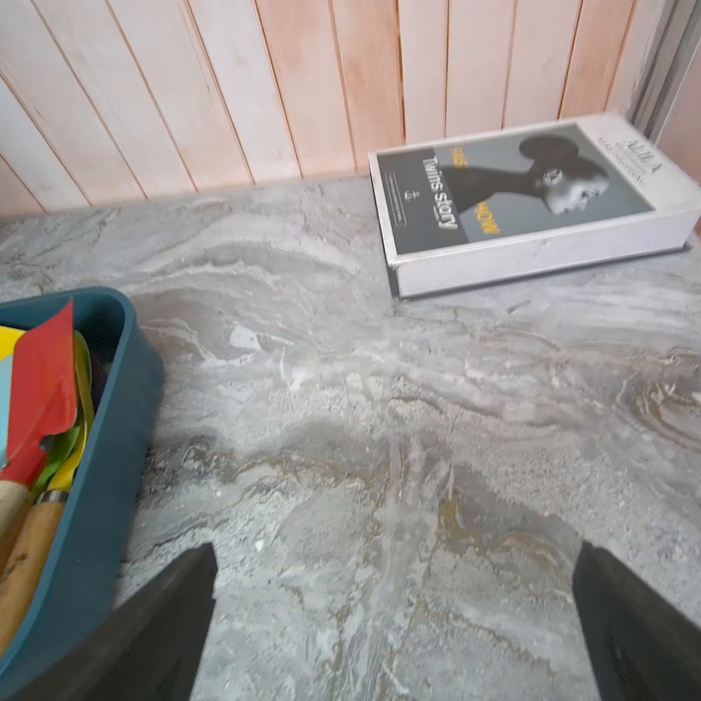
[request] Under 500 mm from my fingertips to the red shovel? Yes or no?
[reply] Yes
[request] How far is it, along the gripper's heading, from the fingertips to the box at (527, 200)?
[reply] Approx. 306 mm
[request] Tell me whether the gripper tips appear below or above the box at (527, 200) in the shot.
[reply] Below
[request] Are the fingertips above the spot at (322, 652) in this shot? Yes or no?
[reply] Yes
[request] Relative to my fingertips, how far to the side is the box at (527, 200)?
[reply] Right: 113 mm
